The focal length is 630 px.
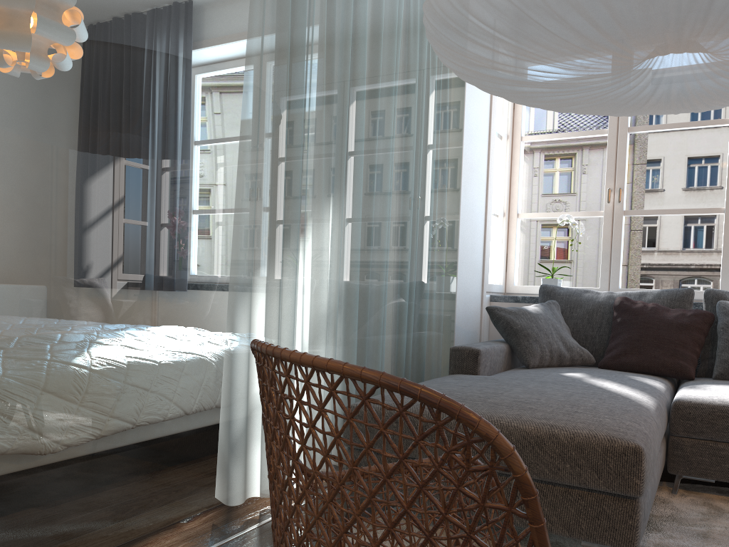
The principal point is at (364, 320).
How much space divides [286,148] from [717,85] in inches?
53.3

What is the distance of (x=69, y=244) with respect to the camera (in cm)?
143

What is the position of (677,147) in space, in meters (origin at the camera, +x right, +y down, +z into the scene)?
(26.91, -14.94, 54.14)

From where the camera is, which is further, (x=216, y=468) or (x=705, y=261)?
(x=705, y=261)

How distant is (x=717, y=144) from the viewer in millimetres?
52100

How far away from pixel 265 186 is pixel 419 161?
1.24 metres

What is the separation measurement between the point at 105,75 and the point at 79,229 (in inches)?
14.8

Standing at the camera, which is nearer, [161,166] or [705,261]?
[161,166]

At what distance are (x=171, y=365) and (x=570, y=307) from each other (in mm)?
2526

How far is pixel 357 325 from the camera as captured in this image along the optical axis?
2619 millimetres

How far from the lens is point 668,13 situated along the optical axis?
4.75ft

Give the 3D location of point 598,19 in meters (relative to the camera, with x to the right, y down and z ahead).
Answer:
(0.56, -0.72, 1.51)

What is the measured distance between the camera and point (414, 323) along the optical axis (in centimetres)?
313

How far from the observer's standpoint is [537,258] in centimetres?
6126

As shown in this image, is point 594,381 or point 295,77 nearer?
point 295,77

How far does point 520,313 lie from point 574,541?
154 centimetres

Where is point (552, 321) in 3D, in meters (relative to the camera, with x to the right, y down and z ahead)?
(1.02, 0.00, 3.41)

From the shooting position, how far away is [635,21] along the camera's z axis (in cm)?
149

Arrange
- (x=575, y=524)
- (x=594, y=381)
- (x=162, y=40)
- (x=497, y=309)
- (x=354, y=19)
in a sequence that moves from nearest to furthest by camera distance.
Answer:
(x=162, y=40) → (x=575, y=524) → (x=354, y=19) → (x=594, y=381) → (x=497, y=309)

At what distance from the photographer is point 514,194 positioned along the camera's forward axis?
439cm

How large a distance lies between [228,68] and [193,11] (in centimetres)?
18

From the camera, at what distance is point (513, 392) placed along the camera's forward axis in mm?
2329

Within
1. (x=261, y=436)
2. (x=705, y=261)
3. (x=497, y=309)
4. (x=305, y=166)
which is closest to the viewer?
(x=261, y=436)
